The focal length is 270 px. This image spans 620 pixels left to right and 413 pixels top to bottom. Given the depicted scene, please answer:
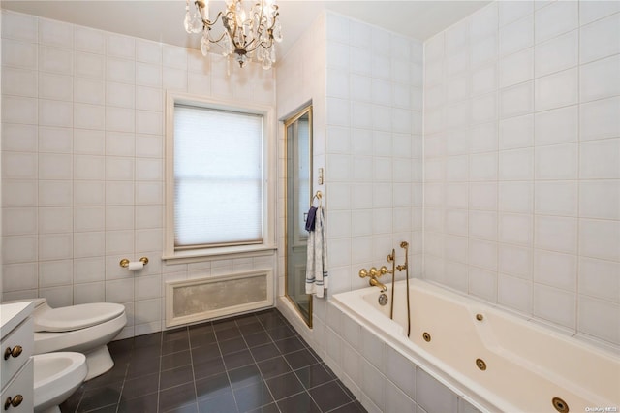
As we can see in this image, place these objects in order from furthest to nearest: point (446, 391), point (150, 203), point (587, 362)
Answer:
point (150, 203)
point (587, 362)
point (446, 391)

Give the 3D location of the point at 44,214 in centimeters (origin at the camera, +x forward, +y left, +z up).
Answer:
(200, 196, -6)

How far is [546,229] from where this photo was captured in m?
1.52

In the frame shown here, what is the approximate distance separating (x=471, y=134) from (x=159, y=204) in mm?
2505

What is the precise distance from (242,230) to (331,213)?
120 centimetres

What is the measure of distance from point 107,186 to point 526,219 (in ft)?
9.71

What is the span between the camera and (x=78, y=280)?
82.7 inches

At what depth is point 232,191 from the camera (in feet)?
8.82

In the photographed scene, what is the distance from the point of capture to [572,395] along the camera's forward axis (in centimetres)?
123

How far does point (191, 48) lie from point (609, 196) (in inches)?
120

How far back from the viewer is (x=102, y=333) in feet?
5.86

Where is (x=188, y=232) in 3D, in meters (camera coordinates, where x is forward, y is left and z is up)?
(2.53, 1.13, -0.24)

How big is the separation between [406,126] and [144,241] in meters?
2.37

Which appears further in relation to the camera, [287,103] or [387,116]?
[287,103]

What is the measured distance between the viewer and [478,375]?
155 centimetres

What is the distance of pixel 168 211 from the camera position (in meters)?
2.35

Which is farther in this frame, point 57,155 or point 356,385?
point 57,155

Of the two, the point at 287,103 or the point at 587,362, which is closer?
the point at 587,362

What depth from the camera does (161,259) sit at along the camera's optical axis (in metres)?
2.34

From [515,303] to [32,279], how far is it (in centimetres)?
331

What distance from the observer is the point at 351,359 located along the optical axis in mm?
1653

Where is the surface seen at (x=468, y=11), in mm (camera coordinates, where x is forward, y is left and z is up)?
(1848, -1079, 1330)

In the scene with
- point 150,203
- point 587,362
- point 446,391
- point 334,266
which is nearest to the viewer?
point 446,391
